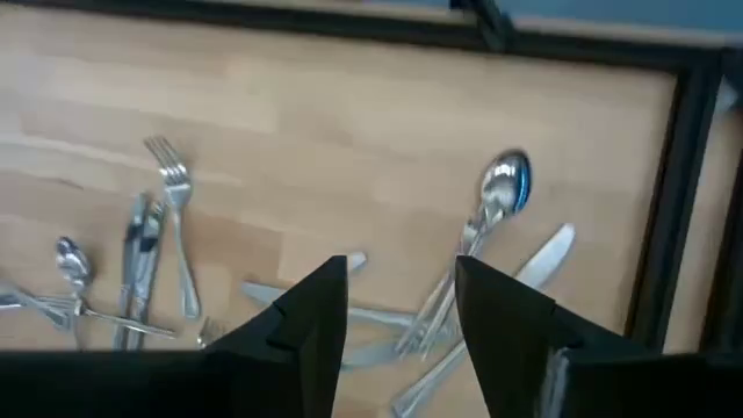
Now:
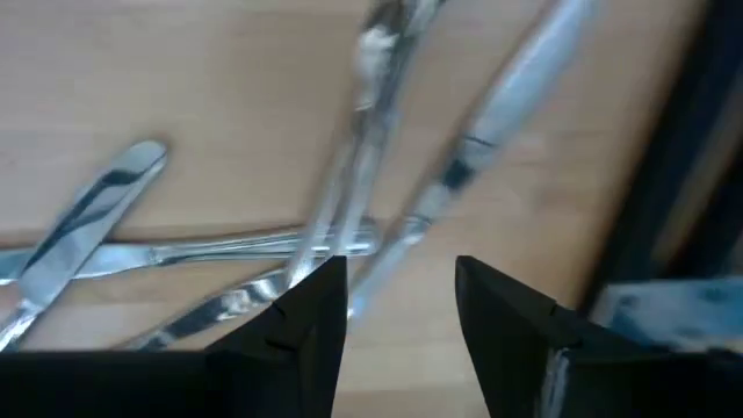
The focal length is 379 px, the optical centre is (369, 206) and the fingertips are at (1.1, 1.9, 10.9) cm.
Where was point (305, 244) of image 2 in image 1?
[414, 323]
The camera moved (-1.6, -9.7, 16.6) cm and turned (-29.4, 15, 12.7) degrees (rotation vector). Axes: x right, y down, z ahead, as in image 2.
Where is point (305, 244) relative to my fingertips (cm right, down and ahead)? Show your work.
In image 1: (414, 323)
Lens distortion: small
Corrected for the turn = (414, 323) rotated by (29.4, -15, -12.7) degrees = (315, 123)
Shift in y = 123 − 244 = -121 px
Pixels from centre = 123 − 206 = -83 px
Depth = (focal length × move down − pixels from centre × move ahead) ÷ shift = (379 × (-9.7) − (-83) × 16.6) ÷ (-121) = (-3676.3 − (-1377.8)) ÷ (-121) = -2298.5 ÷ (-121) = 19.0 cm
Right of the camera = (x − centre x) × depth ÷ focal length = (305 − 369) × 19.0 ÷ 379 = -3.2 cm
Down from the camera = (y − centre y) × depth ÷ focal length = (244 − 206) × 19.0 ÷ 379 = 1.9 cm
From the fingertips = (right, down, depth) − fingertips = (-3.2, 1.9, 19.0) − (1.1, 1.9, 10.9) = (-4.3, 0.0, 8.1) cm
If I closed now, would that point be between the fingertips? no
